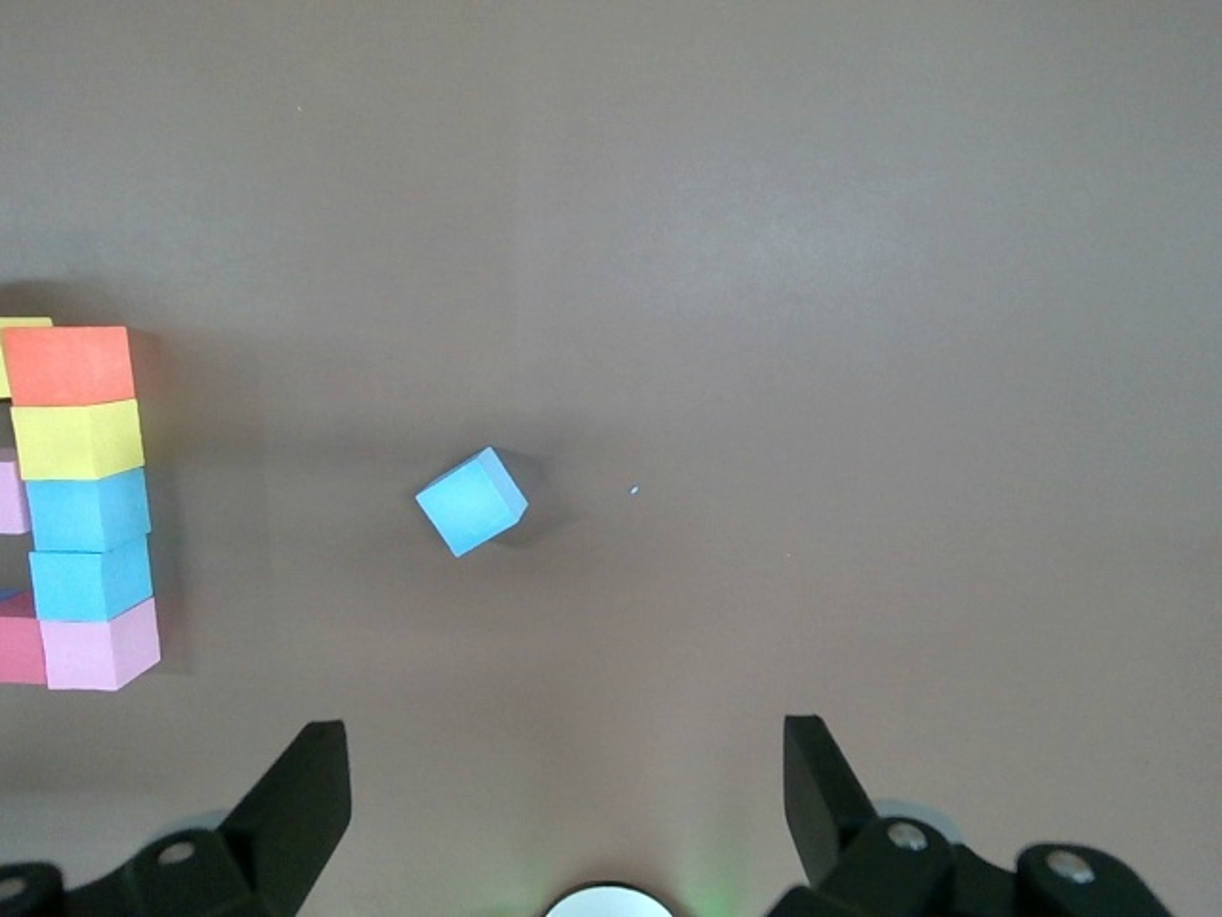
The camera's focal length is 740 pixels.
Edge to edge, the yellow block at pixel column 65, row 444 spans 0.057 meters.
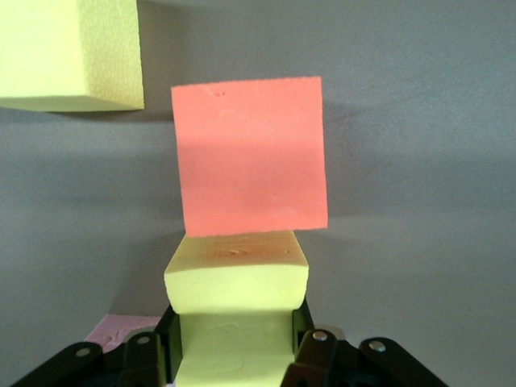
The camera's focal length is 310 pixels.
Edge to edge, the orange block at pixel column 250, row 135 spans 0.057 meters.
